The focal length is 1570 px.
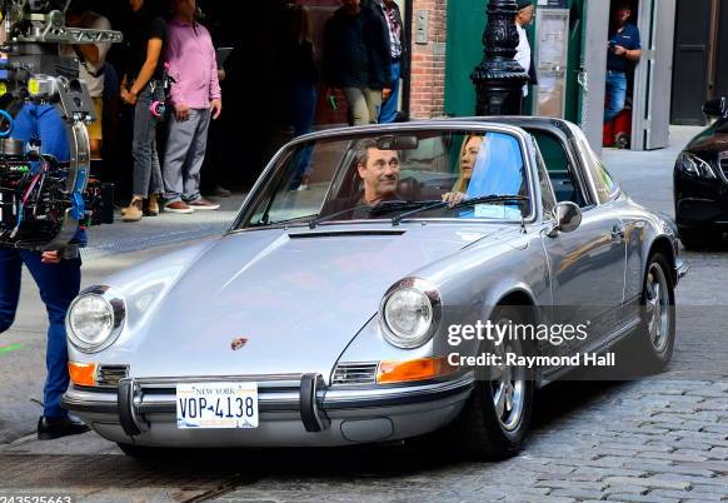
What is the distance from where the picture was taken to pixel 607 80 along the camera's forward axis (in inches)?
907

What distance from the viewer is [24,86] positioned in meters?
6.92

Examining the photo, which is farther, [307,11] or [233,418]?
[307,11]

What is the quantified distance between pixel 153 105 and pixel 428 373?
788 centimetres

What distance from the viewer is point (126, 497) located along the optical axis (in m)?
6.24

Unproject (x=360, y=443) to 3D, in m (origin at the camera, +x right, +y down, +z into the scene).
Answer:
(-0.01, 0.76, 6.21)

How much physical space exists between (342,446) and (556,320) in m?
1.36

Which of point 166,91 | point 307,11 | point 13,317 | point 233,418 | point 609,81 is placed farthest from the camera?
point 609,81

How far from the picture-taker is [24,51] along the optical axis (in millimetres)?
6955

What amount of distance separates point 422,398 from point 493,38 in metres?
7.89

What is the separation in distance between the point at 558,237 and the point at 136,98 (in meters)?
6.98

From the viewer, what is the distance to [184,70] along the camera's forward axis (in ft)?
46.6

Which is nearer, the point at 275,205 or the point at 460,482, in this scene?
the point at 460,482

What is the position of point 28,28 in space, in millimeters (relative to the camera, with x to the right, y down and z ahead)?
(-1478, -983, 6928)

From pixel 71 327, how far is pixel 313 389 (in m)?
1.25

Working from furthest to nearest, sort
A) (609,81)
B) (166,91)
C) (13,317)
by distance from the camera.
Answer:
(609,81) → (166,91) → (13,317)

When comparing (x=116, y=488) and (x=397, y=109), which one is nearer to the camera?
(x=116, y=488)

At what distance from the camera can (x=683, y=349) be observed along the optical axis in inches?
362

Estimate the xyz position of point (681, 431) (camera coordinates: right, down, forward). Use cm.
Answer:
(144, 81, 713)

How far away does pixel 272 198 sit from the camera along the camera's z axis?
7868 mm

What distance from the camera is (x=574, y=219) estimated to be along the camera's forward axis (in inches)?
292

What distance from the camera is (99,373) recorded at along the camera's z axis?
6495 millimetres

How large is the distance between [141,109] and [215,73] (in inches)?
43.5
